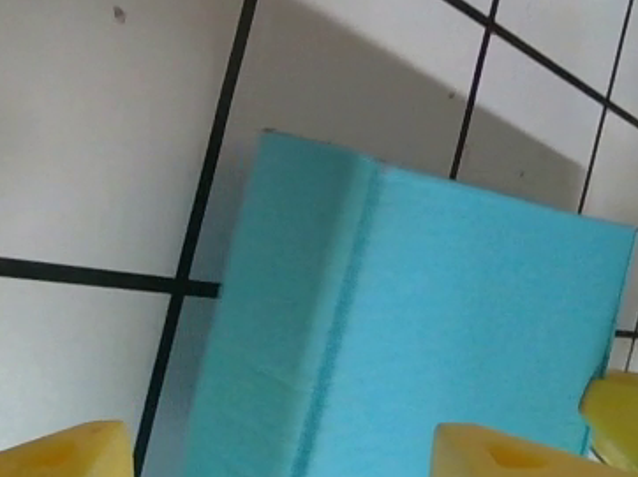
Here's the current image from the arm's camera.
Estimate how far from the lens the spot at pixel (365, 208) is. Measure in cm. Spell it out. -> fourteen centimetres
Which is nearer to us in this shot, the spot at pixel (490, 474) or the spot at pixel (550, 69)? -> the spot at pixel (490, 474)
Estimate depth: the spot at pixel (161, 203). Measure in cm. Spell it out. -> sixteen centimetres
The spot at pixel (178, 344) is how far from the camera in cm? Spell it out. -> seventeen centimetres
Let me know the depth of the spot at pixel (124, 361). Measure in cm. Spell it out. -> sixteen centimetres
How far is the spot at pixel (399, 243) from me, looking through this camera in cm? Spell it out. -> fifteen centimetres
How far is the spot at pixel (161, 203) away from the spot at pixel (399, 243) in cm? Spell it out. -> five centimetres
